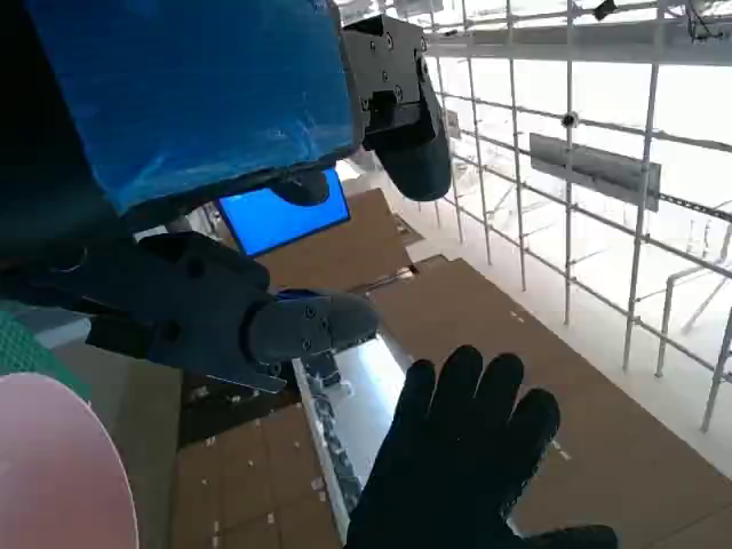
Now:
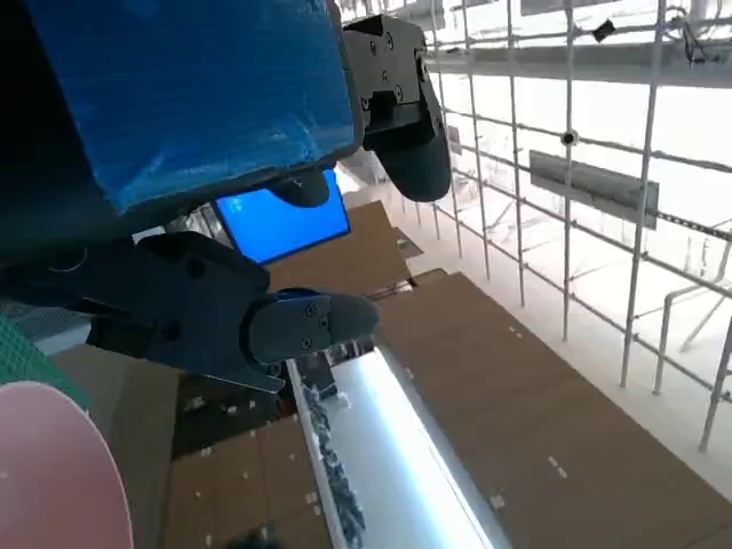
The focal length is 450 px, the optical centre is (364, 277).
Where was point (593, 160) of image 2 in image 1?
[594, 142]
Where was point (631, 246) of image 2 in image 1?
[633, 228]
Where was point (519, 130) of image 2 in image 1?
[519, 113]
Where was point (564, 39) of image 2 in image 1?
[564, 18]
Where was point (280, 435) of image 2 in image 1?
[284, 423]
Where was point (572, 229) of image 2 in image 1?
[573, 212]
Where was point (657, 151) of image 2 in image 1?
[658, 132]
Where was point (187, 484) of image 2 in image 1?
[193, 473]
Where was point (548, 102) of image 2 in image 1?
[548, 84]
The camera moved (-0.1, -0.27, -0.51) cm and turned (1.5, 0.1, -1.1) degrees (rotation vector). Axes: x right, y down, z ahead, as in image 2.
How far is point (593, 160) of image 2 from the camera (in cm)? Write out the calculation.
In image 1: (594, 142)
Lens distortion: small
Without the rotation = (594, 142) rotated by (-1.5, -0.1, 1.1) degrees = (594, 159)
Disparity in x = 594 - 593 = 1 px, too small to triangulate
Estimated depth ~ 283.3 cm
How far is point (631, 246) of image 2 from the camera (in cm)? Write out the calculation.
In image 1: (633, 228)
Lens distortion: small
Without the rotation = (633, 228) rotated by (-1.5, -0.1, 1.1) degrees = (632, 245)
Disparity in x = 632 - 631 = 1 px, too small to triangulate
Estimated depth ~ 279.7 cm
